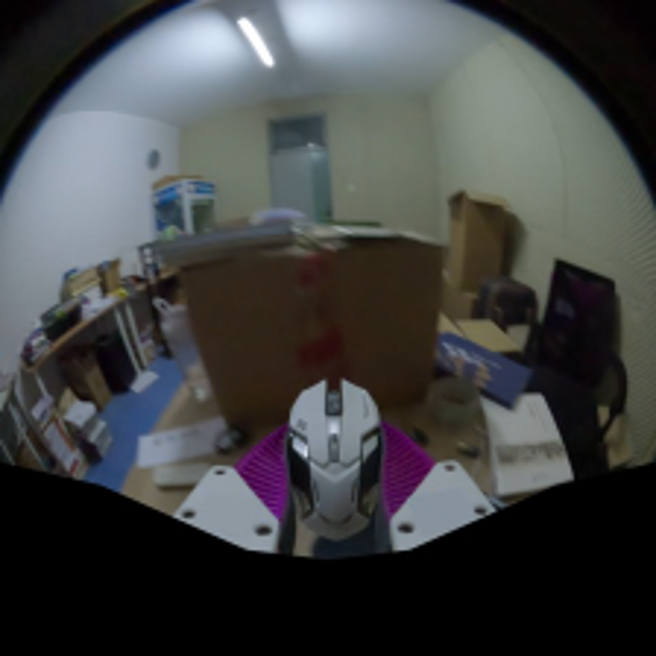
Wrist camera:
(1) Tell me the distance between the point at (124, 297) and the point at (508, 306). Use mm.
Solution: Approx. 2995 mm
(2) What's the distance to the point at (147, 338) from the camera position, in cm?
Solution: Approx. 216.6 cm
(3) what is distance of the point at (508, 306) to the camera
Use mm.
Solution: Approx. 1410 mm
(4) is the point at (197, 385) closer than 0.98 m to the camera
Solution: Yes
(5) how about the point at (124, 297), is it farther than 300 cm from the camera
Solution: No
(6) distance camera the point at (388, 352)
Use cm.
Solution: Approx. 42.0 cm
